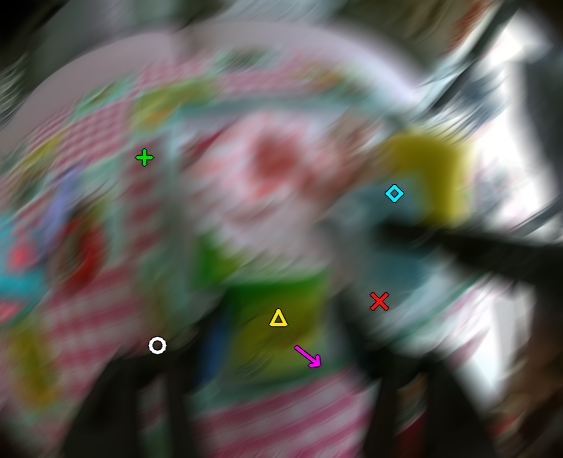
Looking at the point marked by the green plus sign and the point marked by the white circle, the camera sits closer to the point marked by the white circle.
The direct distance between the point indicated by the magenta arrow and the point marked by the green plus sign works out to 22.7 centimeters.
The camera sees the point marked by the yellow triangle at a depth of 10.4 centimeters.
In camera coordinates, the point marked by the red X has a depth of 13.5 centimeters.
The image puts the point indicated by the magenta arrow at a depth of 12.1 centimeters.
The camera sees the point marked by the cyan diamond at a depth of 11.9 centimeters.
